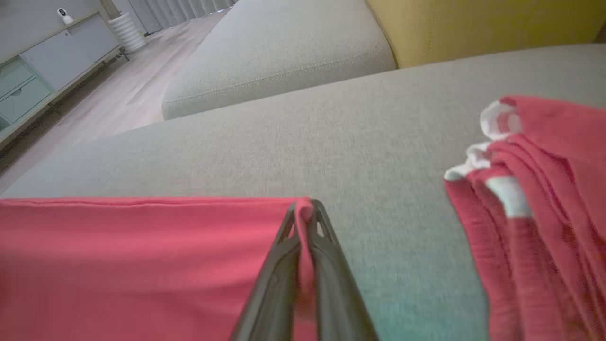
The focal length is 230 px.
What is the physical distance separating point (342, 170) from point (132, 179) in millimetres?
250

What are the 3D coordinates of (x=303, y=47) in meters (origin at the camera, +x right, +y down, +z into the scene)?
(0.001, -0.301, 0.489)

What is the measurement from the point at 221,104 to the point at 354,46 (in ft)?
1.01

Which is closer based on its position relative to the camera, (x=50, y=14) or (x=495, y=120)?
(x=495, y=120)

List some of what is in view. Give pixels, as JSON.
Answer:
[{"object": "cabinet", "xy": [43, 71]}]

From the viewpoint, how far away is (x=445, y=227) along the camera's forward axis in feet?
0.49

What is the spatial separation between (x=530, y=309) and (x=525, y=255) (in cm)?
2.2

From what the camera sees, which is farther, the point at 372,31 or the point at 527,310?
the point at 372,31

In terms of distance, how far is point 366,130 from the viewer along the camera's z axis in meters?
0.23

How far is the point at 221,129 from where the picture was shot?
0.995ft

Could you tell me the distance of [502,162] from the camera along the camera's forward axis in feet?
0.37

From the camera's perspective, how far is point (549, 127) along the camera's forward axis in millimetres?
112

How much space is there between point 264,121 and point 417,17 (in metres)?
0.33

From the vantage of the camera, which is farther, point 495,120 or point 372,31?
point 372,31

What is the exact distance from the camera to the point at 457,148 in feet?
0.62

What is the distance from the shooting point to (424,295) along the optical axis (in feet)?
0.43

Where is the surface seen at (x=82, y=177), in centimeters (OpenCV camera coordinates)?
(-31.4, -1.7, 32.1)

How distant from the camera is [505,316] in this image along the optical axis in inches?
4.10
